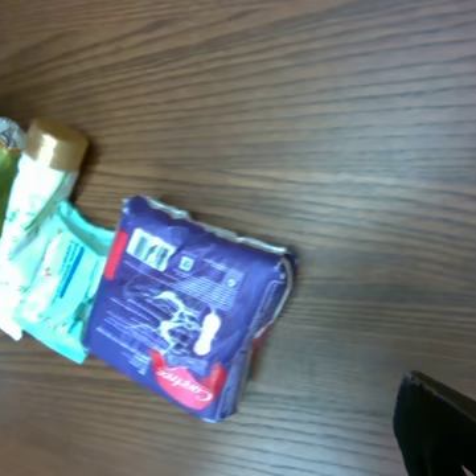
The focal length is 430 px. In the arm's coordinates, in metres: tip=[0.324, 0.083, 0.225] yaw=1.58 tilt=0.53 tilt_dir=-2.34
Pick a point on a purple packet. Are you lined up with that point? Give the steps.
Purple packet: pixel (196, 282)
Spot straight below the gripper: (310, 264)
Gap right in the image ≈ -0.066 m
Gap up in the image ≈ -0.008 m
Image right, in the arm's axes = (cos(yaw), sin(yaw)) = (cos(1.58), sin(1.58)) = (-0.009, 1.000)
Image up, in the arm's axes = (-sin(yaw), cos(yaw)) = (-1.000, -0.009)
Move = gap right × image right + gap up × image up = -0.066 × (-0.009, 1.000) + (-0.008) × (-1.000, -0.009) = (0.009, -0.066) m
Goal = tip + move = (0.324, 0.083) + (0.009, -0.066) = (0.333, 0.017) m
Length of the move = √(0.009² + (-0.066)²) = 0.067 m
Lined up (within 0.02 m)? 0.067 ≥ 0.02, so no
